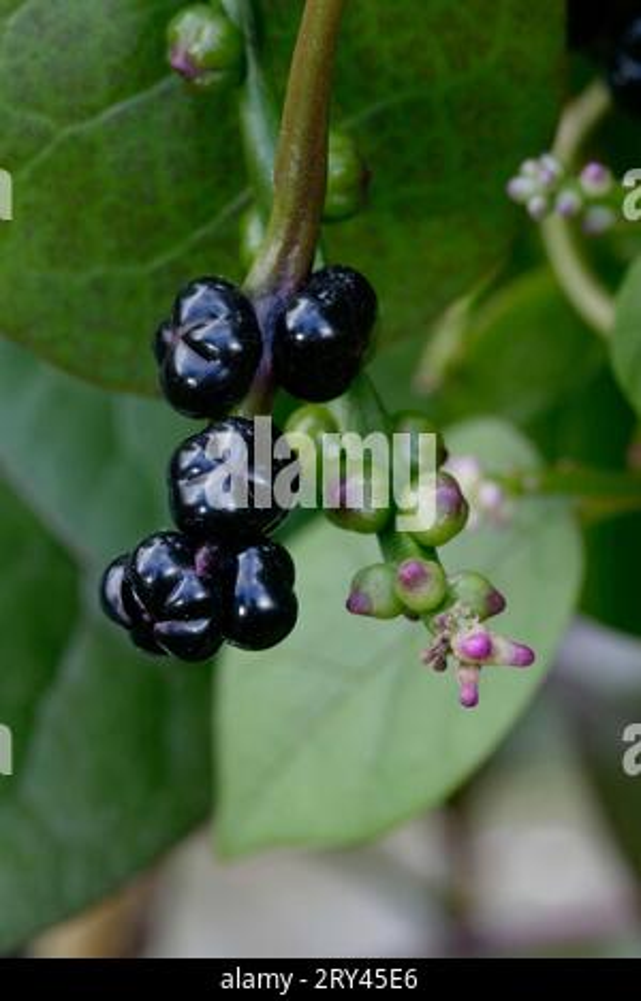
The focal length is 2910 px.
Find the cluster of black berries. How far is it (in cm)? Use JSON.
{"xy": [233, 464], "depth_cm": 16.3}
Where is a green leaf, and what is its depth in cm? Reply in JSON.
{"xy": [372, 686], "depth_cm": 24.1}
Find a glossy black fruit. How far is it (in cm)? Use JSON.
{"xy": [208, 348], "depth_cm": 16.7}
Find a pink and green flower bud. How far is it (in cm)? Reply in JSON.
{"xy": [345, 178], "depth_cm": 18.4}
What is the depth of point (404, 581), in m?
0.164
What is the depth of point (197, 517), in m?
0.164
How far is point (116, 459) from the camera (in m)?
0.283
